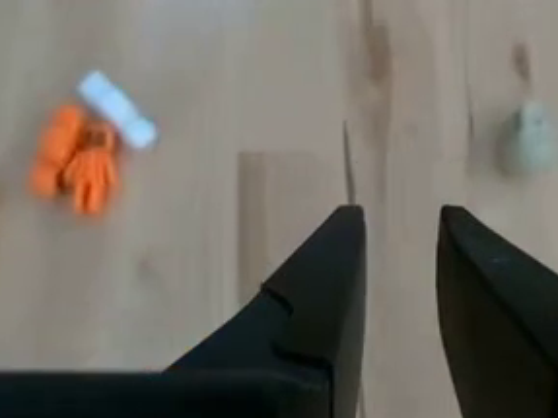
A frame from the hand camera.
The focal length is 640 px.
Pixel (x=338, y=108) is 0.000 m above the table.
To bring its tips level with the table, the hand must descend 0.140 m.
